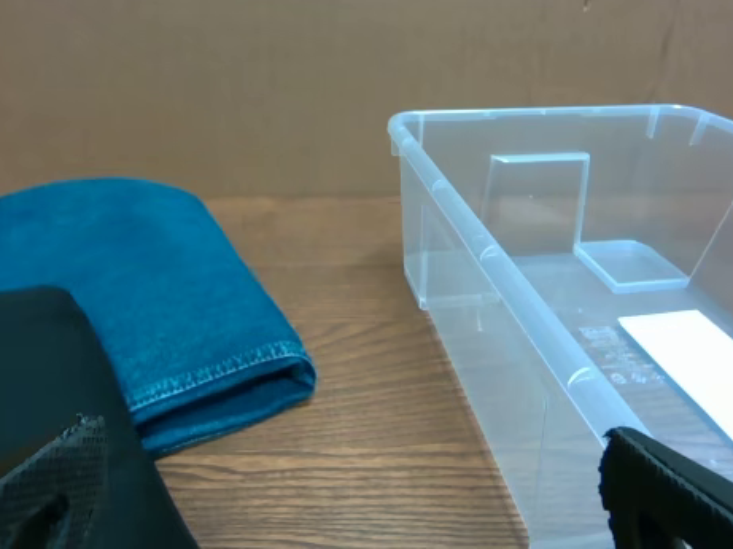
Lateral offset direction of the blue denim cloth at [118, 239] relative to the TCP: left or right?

left

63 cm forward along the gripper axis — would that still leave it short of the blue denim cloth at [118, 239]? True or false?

false

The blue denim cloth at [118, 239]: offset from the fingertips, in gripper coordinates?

18.3 cm left, 8.8 cm down, 29.9 cm forward

